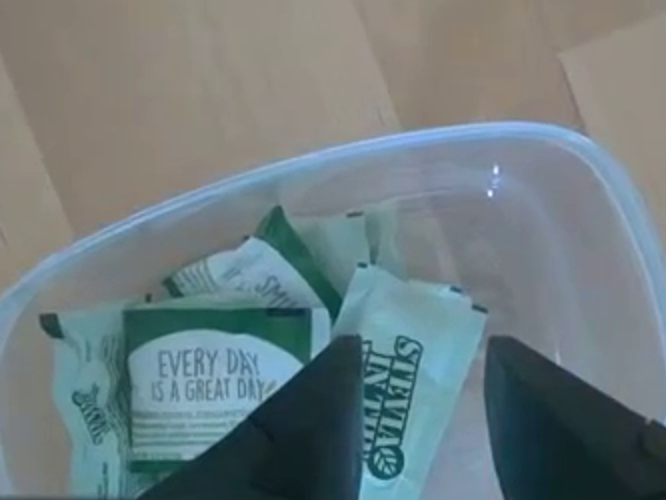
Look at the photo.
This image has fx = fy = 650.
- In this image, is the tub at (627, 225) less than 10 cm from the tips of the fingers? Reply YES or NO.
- YES.
